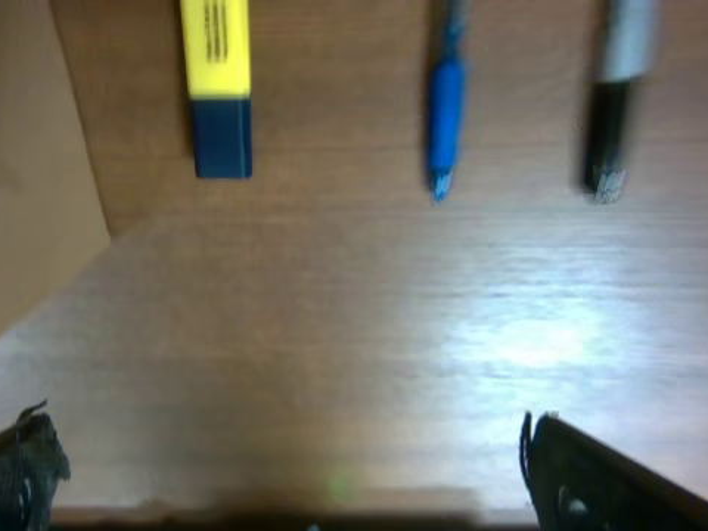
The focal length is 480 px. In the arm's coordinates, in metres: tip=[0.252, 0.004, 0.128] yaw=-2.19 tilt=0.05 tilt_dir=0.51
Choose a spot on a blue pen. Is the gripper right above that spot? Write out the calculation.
Blue pen: pixel (449, 81)
Spot straight below the gripper: (311, 221)
Gap right in the image ~ 0.053 m
Gap up in the image ~ 0.061 m
Image right, in the arm's axes = (cos(yaw), sin(yaw)) = (cos(-2.19), sin(-2.19)) = (-0.580, -0.814)
Image up, in the arm's axes = (-sin(yaw), cos(yaw)) = (0.814, -0.580)
Move = gap right * image right + gap up * image up = 0.053 * (-0.580, -0.814) + 0.061 * (0.814, -0.580) = (0.019, -0.079) m
New position = tip + move = (0.252, 0.004) + (0.019, -0.079) = (0.271, -0.075) m
Length of the move = sqrt(0.019**2 + (-0.079)**2) = 0.081 m
Lined up (within 0.02 m)? 0.081 >= 0.02, so no
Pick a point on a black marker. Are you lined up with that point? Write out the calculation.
Black marker: pixel (618, 44)
Spot straight below the gripper: (311, 221)
Gap right in the image ~ 0.115 m
Gap up in the image ~ 0.075 m
Image right, in the arm's axes = (cos(yaw), sin(yaw)) = (cos(-2.19), sin(-2.19)) = (-0.580, -0.814)
Image up, in the arm's axes = (-sin(yaw), cos(yaw)) = (0.814, -0.580)
Move = gap right * image right + gap up * image up = 0.115 * (-0.580, -0.814) + 0.075 * (0.814, -0.580) = (-0.006, -0.137) m
New position = tip + move = (0.252, 0.004) + (-0.006, -0.137) = (0.246, -0.133) m
Length of the move = sqrt((-0.006)**2 + (-0.137)**2) = 0.137 m
Lined up (within 0.02 m)? 0.137 >= 0.02, so no
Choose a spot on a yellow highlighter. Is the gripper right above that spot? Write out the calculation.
Yellow highlighter: pixel (216, 22)
Spot straight below the gripper: (311, 221)
Gap right in the image ~ -0.036 m
Gap up in the image ~ 0.082 m
Image right, in the arm's axes = (cos(yaw), sin(yaw)) = (cos(-2.19), sin(-2.19)) = (-0.580, -0.814)
Image up, in the arm's axes = (-sin(yaw), cos(yaw)) = (0.814, -0.580)
Move = gap right * image right + gap up * image up = -0.036 * (-0.580, -0.814) + 0.082 * (0.814, -0.580) = (0.088, -0.018) m
New position = tip + move = (0.252, 0.004) + (0.088, -0.018) = (0.340, -0.014) m
Length of the move = sqrt(0.088**2 + (-0.018)**2) = 0.090 m
Lined up (within 0.02 m)? 0.090 >= 0.02, so no
